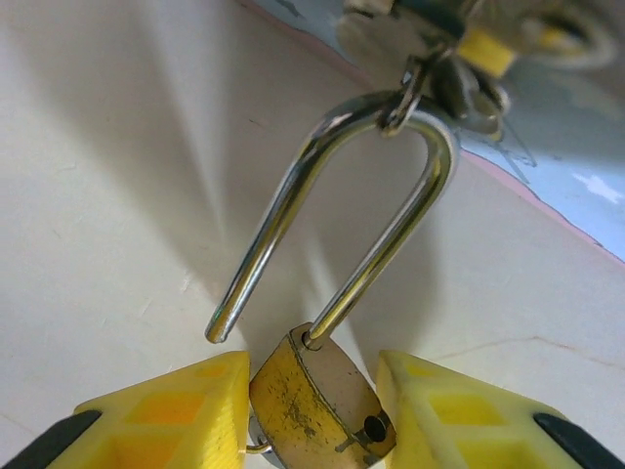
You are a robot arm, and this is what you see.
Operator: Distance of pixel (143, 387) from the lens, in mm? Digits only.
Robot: 73
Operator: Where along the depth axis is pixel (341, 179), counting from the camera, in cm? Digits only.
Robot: 9.0
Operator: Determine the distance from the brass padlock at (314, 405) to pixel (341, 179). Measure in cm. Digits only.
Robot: 4.9
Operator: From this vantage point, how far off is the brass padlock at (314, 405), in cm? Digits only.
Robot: 7.3
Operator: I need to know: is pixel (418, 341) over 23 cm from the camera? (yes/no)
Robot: No.
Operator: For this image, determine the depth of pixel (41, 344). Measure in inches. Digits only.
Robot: 4.5
